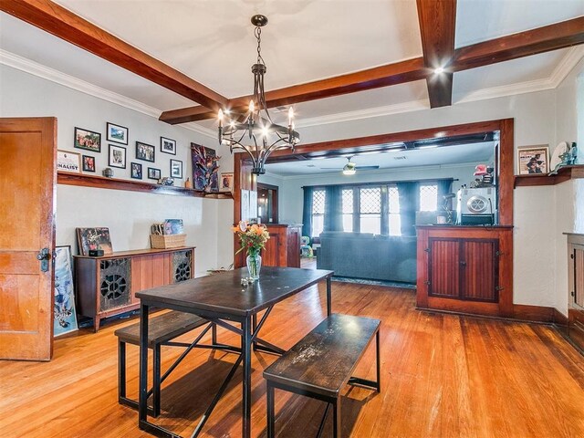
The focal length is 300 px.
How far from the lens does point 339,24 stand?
2.35m

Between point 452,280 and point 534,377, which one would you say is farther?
point 452,280

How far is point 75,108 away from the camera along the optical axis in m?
3.31

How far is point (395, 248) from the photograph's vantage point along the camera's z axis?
5340 mm

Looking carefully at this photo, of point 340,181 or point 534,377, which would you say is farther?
point 340,181

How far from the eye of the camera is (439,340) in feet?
9.45

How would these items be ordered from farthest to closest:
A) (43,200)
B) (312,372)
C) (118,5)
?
(43,200) → (118,5) → (312,372)

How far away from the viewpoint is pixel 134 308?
11.5ft

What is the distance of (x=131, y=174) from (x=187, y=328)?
264cm

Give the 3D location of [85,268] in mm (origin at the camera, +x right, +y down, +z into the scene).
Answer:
(-2193, 528, 3186)

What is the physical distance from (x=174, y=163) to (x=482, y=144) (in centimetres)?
573

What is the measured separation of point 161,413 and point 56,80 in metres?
3.37

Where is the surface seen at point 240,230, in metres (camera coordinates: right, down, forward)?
(-0.35, 0.08, 2.05)

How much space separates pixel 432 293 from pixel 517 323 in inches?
35.3

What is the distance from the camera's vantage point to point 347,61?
2.89m

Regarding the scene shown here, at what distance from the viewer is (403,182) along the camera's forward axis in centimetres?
869

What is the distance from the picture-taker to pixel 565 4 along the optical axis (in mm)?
2135

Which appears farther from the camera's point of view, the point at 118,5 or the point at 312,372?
the point at 118,5

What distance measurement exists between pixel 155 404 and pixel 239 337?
124cm

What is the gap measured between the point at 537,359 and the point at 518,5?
8.95ft

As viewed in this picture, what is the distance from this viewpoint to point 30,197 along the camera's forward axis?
102 inches

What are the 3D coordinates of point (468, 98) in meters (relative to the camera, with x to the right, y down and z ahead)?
(2.18, -1.49, 3.70)

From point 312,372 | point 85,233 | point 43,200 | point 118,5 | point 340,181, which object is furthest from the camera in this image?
point 340,181
